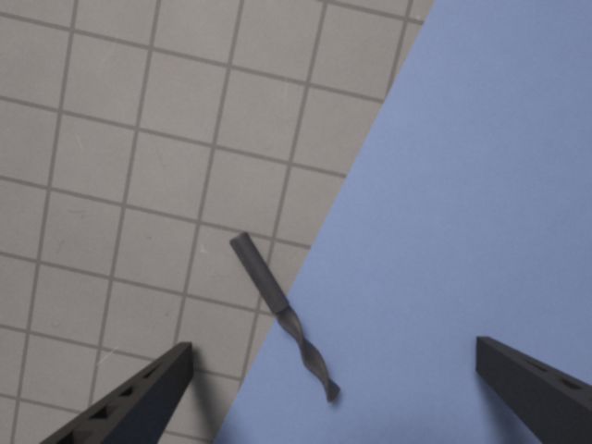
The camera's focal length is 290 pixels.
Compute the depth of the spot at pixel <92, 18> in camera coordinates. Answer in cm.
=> 9.1 cm
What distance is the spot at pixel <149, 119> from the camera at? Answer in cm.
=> 9.3 cm
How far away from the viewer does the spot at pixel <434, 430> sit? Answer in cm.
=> 10.1 cm
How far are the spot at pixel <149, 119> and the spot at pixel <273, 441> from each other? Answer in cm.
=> 11.7 cm
